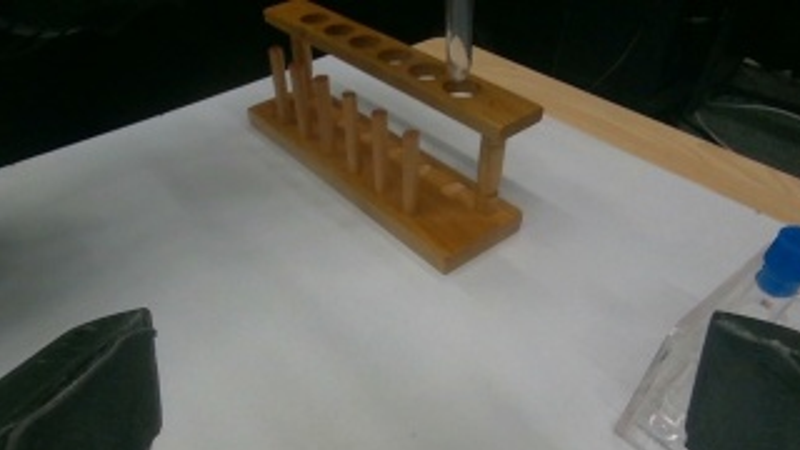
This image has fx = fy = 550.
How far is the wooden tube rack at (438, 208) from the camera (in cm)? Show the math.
Actual size ≈ 10.1 cm
Opposite edges: (354, 201), (422, 53)
Apparent size = √((422 − 354)² + (201 − 53)²) = 163 px
Depth = focal length × actual size ÷ apparent size = 550 × 10.1 ÷ 163 = 34.1 cm
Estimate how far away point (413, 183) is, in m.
0.327
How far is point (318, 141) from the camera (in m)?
0.406
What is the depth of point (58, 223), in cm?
37.4
